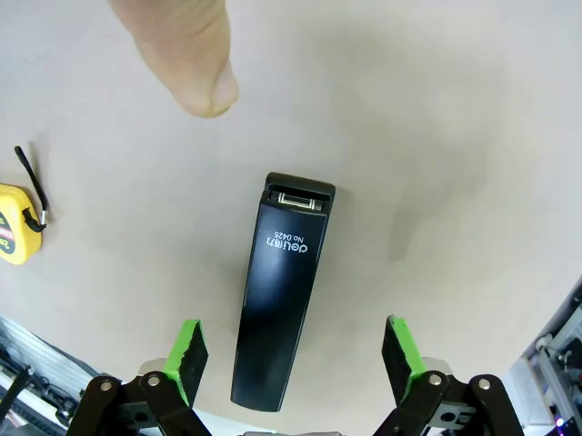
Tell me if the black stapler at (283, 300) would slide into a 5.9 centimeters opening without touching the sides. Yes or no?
yes

